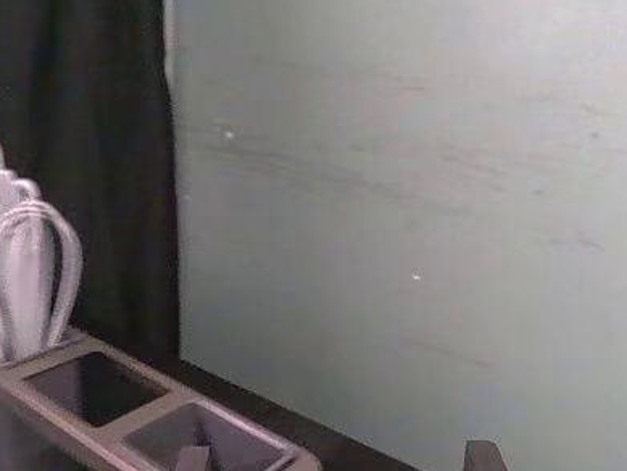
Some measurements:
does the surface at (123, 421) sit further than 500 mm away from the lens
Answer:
no
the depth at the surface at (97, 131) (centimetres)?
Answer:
about 94.3 cm
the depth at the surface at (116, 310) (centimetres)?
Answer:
about 105.6 cm
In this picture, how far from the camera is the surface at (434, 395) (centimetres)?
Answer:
about 84.7 cm
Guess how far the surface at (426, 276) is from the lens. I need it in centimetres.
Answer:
about 81.5 cm
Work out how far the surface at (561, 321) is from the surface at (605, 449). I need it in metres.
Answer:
about 0.155 m
